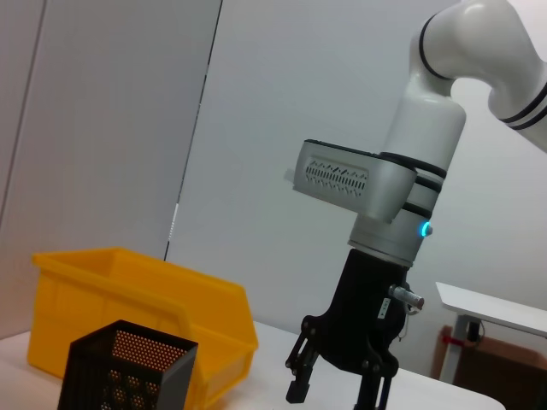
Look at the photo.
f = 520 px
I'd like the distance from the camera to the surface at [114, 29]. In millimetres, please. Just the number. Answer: 666
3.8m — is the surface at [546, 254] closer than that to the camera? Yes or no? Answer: yes
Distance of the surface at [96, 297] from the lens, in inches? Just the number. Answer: 20.1
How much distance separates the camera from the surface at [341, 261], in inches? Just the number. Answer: 34.7
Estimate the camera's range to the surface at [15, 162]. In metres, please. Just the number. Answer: 0.560
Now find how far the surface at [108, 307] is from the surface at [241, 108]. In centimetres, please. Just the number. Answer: 51.6
